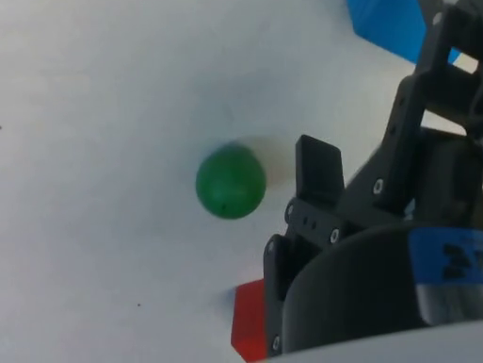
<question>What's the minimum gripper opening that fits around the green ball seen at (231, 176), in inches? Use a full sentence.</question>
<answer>To grasp the green ball seen at (231, 176), the gripper must open about 1.7in.</answer>
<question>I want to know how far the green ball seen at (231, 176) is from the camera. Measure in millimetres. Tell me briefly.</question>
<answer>The depth of the green ball seen at (231, 176) is 333mm.</answer>
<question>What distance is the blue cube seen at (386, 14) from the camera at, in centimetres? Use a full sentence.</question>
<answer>From the viewpoint of this photo, the blue cube seen at (386, 14) is 25.1cm away.</answer>
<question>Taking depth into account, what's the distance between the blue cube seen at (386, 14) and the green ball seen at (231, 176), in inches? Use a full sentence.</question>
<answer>distance from the blue cube seen at (386, 14) to the green ball seen at (231, 176) is roughly 5.4in</answer>
